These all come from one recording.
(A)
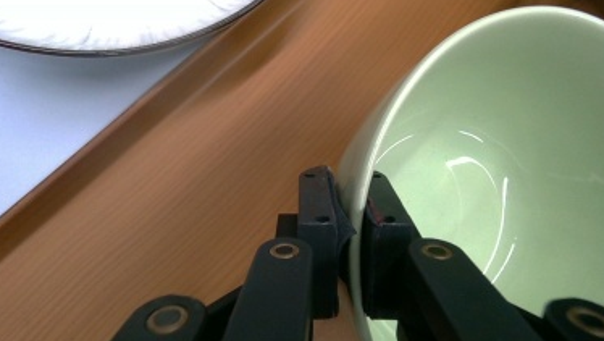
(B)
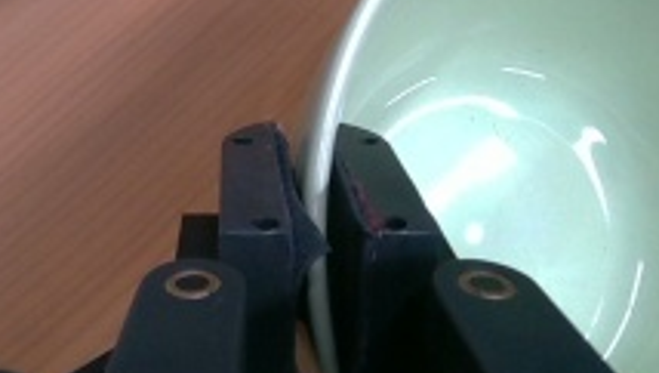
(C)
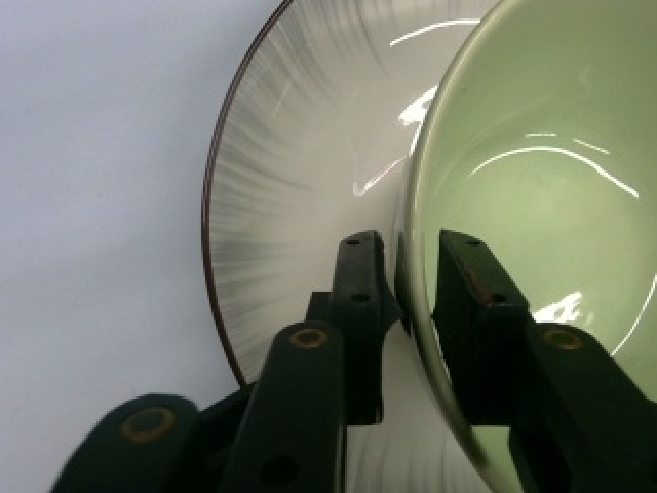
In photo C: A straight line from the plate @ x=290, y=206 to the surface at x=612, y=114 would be 9.3 cm long.
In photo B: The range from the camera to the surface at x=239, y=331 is 6.4 cm.
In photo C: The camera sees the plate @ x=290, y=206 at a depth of 13.1 cm.
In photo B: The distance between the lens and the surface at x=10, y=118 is 12.7 cm.
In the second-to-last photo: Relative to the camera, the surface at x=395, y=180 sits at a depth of 9.0 cm.
